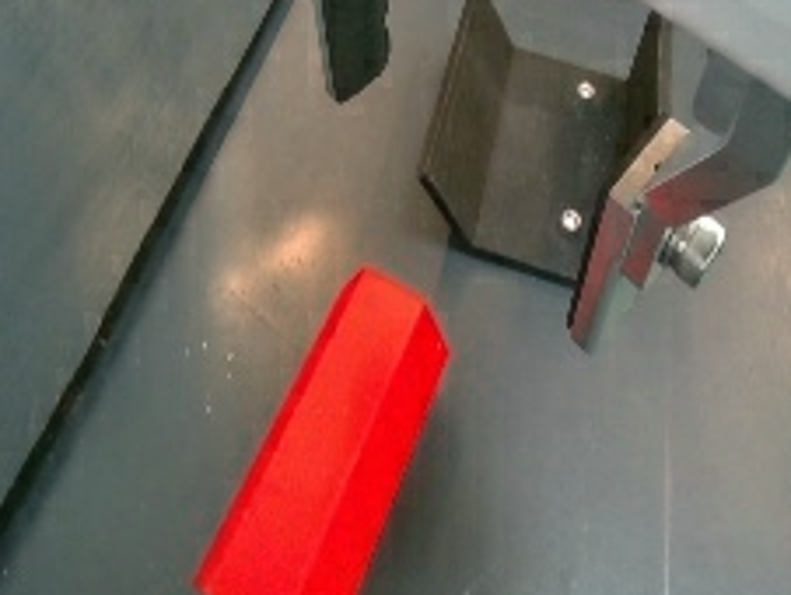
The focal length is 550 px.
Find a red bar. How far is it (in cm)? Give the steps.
Position in the image: (292, 554)
Opposite edges: (267, 435), (392, 498)
Size in pixels = sqrt((392 - 267)**2 + (498 - 435)**2) = 140 px
True size ~ 4.6 cm
Depth = focal length * true size / size in pixels = 550 * 4.6 / 140 = 18.1 cm
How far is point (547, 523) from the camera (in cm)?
22.0
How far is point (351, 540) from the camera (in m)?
0.179
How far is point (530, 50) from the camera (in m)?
0.344
